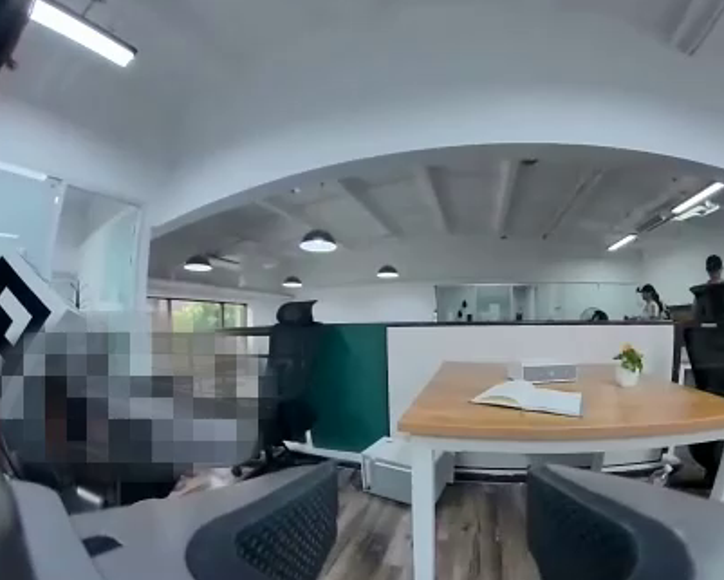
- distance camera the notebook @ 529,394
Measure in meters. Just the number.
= 0.64
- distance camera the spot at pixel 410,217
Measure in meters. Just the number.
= 6.07
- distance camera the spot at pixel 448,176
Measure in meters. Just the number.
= 4.47
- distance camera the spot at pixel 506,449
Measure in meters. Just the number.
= 0.48
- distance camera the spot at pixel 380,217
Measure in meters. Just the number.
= 5.88
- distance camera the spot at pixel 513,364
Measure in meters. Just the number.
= 0.92
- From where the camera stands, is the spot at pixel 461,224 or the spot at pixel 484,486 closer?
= spot at pixel 484,486
